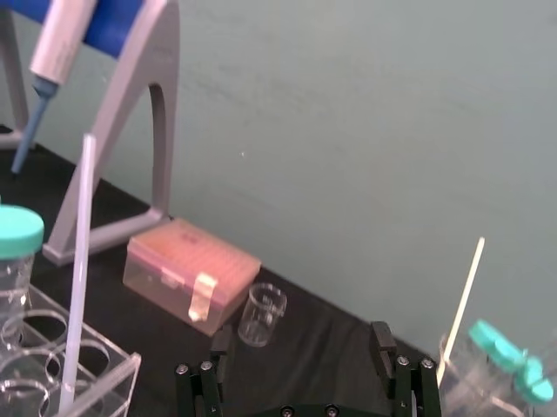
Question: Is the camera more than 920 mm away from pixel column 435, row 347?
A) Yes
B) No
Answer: B) No

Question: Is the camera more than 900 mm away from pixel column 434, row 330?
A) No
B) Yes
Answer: A) No

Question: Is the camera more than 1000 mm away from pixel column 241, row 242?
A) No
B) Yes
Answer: A) No

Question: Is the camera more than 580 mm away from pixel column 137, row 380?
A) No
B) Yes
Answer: A) No

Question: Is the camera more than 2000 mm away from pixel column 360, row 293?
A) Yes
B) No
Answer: B) No

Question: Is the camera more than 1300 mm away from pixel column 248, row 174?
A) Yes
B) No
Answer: B) No

